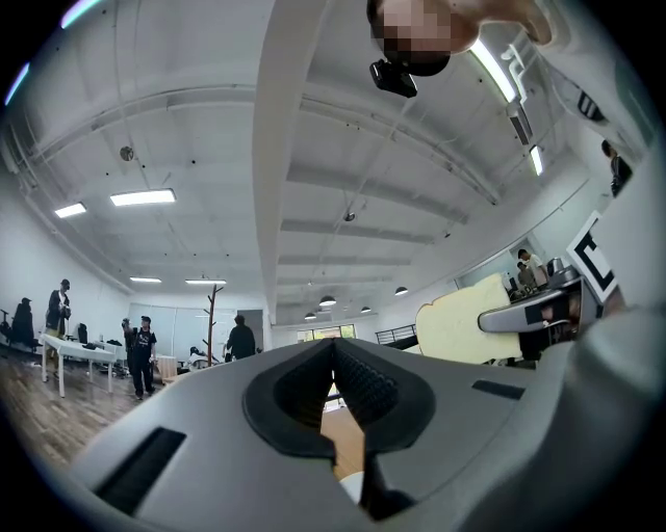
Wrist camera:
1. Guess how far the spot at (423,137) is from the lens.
6.2 ft
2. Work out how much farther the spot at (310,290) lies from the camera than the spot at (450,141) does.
15.5 ft
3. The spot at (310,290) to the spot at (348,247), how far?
9.0 ft
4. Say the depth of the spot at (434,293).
19.7 ft
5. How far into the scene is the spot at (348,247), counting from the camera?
16.4 ft
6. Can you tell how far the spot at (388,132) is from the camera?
6.0 ft
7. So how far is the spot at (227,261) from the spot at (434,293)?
26.0 ft
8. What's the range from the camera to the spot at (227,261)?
14.5 ft
